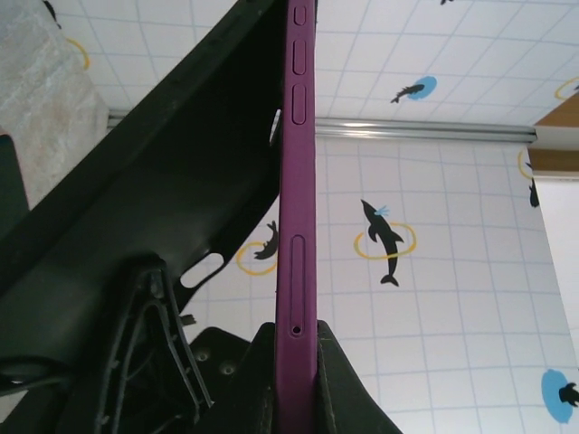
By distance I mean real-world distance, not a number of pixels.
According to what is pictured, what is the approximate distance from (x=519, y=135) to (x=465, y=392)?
0.59m

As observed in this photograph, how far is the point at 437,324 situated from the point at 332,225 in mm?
285

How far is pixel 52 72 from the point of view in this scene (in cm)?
48.1

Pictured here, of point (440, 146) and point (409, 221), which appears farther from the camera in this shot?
point (440, 146)

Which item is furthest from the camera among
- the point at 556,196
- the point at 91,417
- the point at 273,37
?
the point at 556,196

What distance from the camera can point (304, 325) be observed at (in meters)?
0.07

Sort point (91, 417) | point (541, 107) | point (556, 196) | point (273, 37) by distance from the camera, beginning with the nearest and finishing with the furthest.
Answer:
point (91, 417) → point (273, 37) → point (541, 107) → point (556, 196)

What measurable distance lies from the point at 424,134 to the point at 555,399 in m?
0.59

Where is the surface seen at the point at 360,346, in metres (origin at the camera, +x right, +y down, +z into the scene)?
(0.136, 0.243, 0.670)

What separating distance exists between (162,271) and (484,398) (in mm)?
761

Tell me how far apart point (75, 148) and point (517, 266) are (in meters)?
0.88

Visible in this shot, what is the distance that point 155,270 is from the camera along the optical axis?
0.381 ft

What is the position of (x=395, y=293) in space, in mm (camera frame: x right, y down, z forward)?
(215, 149, 709)

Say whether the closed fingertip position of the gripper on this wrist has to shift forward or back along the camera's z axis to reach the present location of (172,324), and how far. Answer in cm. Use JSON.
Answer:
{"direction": "forward", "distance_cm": 3.1}

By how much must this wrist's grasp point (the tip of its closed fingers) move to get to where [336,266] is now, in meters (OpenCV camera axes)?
(0.094, 0.062, 0.615)

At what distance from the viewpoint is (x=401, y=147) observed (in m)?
0.81

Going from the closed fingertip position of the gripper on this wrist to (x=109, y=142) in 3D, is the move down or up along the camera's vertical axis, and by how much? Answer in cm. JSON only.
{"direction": "up", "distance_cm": 5.3}

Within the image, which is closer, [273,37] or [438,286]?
[273,37]

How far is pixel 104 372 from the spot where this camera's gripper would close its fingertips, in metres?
0.06

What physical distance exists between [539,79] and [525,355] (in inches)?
21.42

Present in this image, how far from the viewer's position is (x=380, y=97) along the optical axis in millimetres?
712

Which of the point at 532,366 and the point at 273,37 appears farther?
the point at 532,366

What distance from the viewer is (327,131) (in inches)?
30.49

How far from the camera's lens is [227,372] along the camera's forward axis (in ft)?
0.64

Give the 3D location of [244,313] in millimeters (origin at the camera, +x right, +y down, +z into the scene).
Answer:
(-82, 177, 664)

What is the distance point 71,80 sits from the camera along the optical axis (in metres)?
0.53

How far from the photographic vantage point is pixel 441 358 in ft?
2.23
